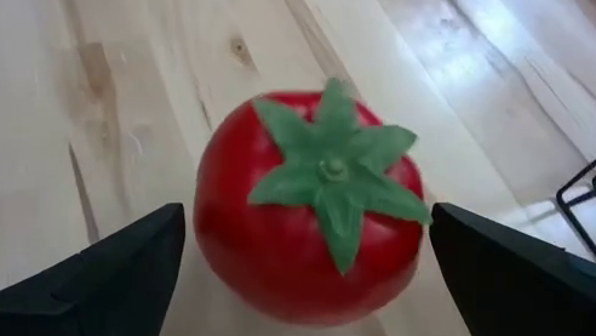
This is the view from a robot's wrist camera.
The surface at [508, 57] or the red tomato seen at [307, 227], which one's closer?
the red tomato seen at [307, 227]
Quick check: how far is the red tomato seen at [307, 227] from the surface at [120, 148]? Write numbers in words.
ninety-nine millimetres
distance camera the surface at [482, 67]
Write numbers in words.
two hundred twenty-three millimetres
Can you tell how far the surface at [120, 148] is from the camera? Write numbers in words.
one hundred fifty-five millimetres
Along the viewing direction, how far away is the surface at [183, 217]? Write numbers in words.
one hundred six millimetres
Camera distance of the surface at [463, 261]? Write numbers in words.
ninety-four millimetres
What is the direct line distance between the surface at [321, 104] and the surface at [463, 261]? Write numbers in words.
fifty-one millimetres
